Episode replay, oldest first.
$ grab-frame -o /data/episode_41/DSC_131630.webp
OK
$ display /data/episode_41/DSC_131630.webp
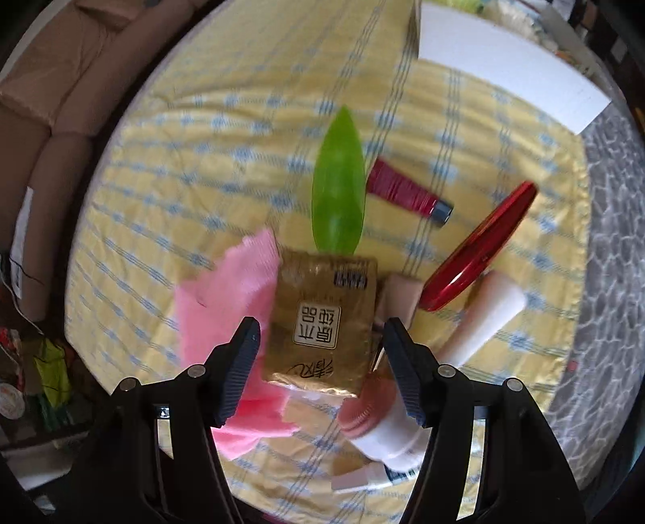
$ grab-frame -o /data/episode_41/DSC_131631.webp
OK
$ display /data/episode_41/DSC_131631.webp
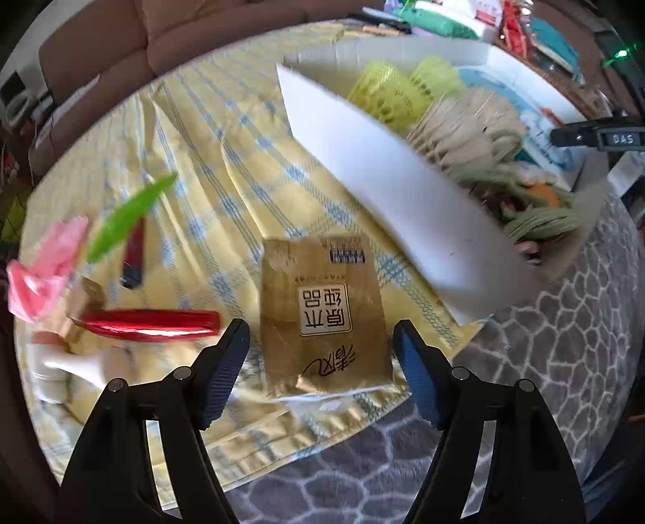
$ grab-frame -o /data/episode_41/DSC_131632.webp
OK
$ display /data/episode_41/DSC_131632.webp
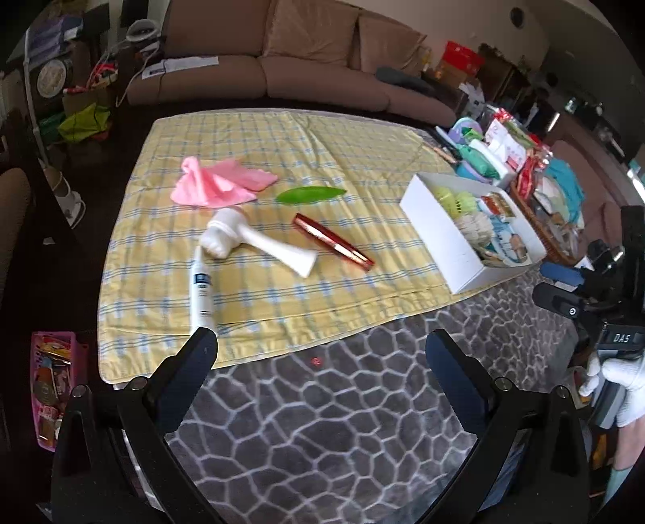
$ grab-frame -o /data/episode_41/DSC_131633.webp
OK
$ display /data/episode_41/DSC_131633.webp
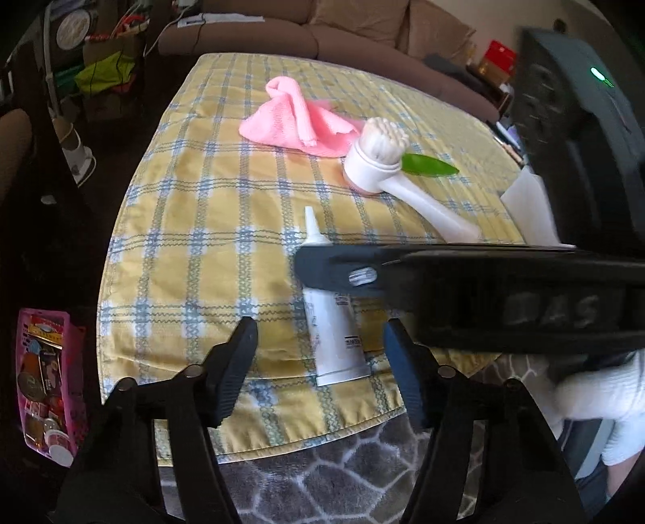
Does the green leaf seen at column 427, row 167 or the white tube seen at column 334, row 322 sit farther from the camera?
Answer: green leaf
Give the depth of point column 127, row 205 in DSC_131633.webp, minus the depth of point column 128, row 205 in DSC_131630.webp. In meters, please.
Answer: -0.066
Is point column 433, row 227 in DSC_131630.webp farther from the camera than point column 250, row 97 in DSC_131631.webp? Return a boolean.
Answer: False
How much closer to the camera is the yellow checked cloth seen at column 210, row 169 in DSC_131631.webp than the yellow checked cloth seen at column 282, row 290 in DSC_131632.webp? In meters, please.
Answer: 0.095
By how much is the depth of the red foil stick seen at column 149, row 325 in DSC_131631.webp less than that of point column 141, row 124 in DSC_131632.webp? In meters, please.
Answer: 0.596
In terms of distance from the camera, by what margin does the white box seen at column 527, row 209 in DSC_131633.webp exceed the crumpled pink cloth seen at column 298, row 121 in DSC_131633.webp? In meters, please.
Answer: 0.081
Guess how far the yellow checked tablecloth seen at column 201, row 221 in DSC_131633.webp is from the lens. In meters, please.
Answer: 0.138
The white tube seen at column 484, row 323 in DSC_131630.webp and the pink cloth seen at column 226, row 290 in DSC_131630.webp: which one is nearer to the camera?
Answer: white tube
